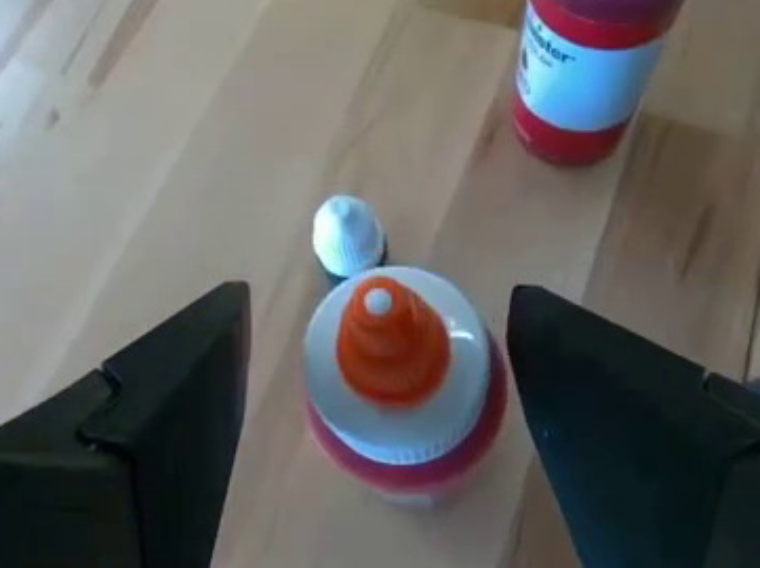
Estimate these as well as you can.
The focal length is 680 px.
> Estimate the sideways and vertical offset of the taller red bottle at pixel <601, 1> from the gripper's line of sight. Round it.
2 inches right and 2 inches up to line up with the taller red bottle at pixel <601, 1>.
> Are you pointing at the small white-capped bottle at pixel <346, 230> closely enough that the miss is under 1 inch? (yes/no)
yes
> How much does the wrist need to advance for the fingertips to be even with the taller red bottle at pixel <601, 1>? Round it.
2 inches forward.
> 1 inch forward along the gripper axis — would that still leave it short of the small white-capped bottle at pixel <346, 230>? (yes/no)
yes
> How far is the orange cap from me, looking through this camera? Round it.
Roughly 4 inches from the viewpoint.
